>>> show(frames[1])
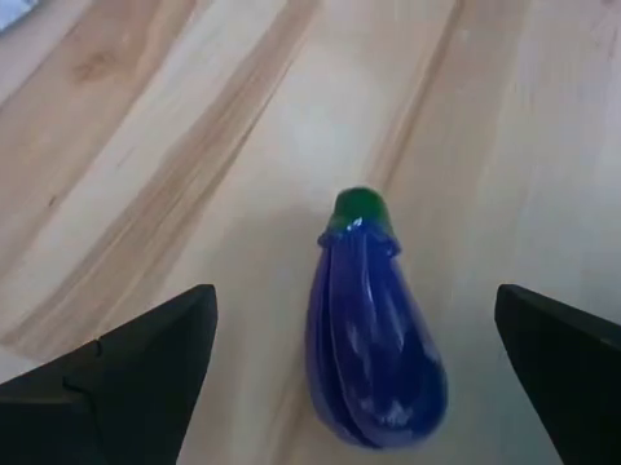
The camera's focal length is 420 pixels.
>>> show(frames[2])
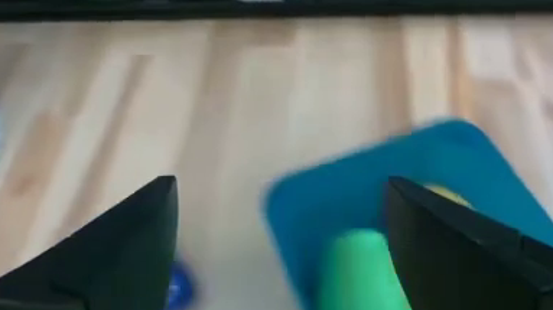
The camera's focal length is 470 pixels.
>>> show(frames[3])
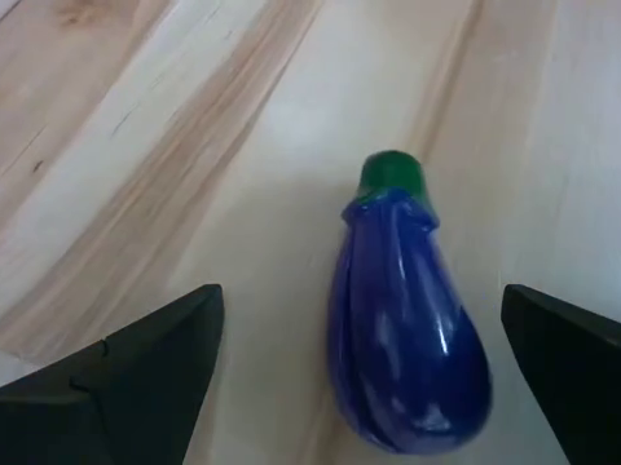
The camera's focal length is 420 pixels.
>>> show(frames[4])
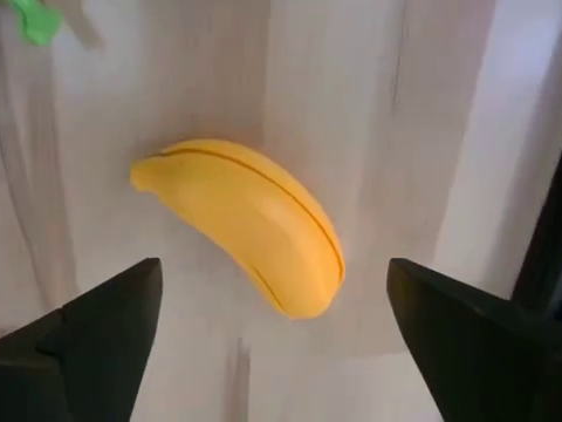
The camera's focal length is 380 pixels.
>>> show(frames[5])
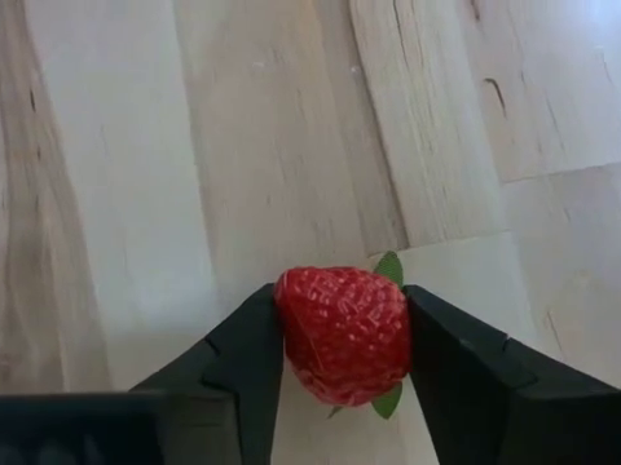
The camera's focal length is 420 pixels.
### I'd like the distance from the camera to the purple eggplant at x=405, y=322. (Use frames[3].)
3.6 inches

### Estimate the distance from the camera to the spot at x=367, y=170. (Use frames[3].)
4.4 inches

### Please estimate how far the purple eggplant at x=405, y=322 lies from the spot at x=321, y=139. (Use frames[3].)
2.6 inches

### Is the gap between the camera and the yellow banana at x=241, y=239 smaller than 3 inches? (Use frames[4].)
no

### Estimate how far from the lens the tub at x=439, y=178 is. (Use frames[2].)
11.8 inches

